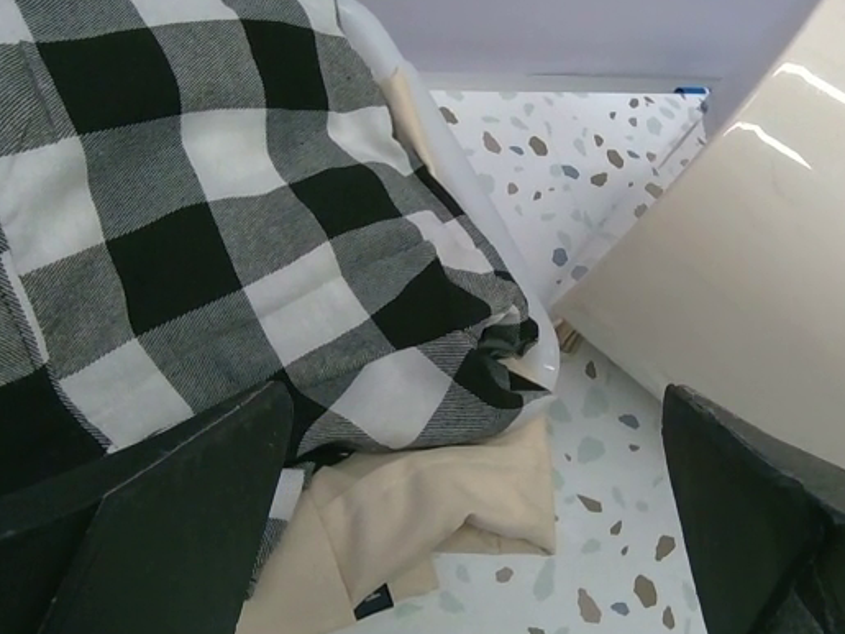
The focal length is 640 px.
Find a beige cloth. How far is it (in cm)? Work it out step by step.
Pixel: (373, 516)
Edges: (352, 457), (405, 597)
Size in pixels = sqrt((405 - 352)**2 + (597 - 457)**2) = 150 px
Real size ~ 5.4 cm
Distance from the camera = focal length * real size / size in pixels = 640 * 5.4 / 150 = 23.0 cm
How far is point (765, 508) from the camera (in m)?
0.09
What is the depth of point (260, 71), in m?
0.28
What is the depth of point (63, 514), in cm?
7.5
